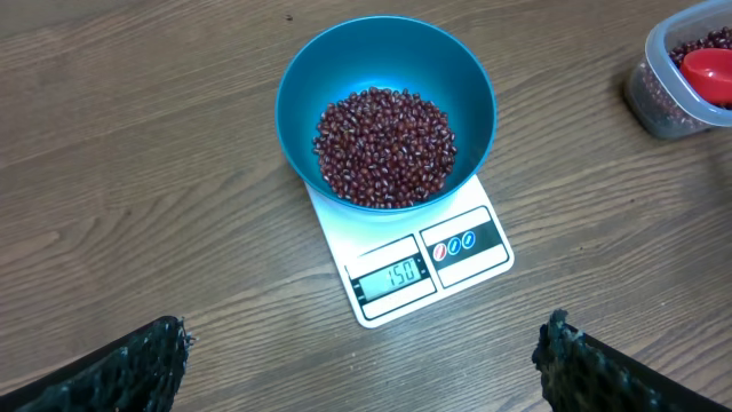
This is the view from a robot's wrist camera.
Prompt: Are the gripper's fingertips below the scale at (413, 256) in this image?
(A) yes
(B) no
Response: A

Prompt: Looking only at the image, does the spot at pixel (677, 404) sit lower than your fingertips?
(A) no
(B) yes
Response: B

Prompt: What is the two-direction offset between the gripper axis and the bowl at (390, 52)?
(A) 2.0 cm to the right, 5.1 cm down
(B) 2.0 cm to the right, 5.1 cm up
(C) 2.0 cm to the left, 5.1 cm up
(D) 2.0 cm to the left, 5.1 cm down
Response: B

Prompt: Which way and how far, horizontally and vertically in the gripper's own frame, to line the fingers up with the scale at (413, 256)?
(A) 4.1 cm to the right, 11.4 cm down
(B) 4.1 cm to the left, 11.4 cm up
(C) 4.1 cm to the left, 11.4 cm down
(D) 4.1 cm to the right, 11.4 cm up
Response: A

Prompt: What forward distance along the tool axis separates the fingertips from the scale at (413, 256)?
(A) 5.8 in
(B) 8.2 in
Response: B

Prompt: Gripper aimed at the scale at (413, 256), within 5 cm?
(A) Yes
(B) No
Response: B

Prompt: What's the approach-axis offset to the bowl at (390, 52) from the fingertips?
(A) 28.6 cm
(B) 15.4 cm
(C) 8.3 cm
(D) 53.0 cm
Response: A

